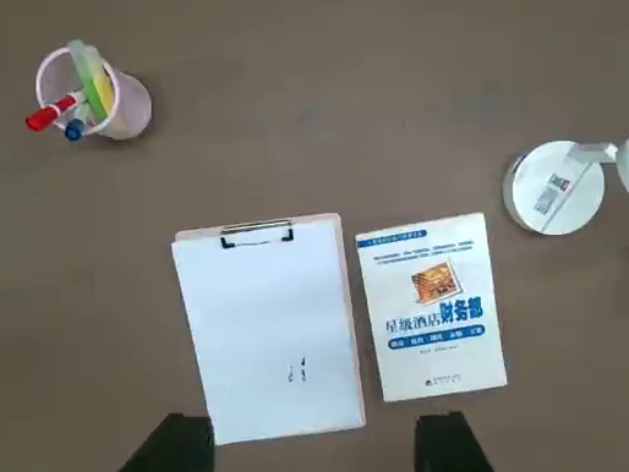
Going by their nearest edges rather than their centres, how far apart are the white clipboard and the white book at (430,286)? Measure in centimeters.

around 1.8cm

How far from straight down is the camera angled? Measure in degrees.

around 7°

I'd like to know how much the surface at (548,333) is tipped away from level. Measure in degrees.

around 0°

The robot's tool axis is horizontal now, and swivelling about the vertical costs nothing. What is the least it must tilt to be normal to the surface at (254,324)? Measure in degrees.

around 88°

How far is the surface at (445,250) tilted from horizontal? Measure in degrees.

around 1°

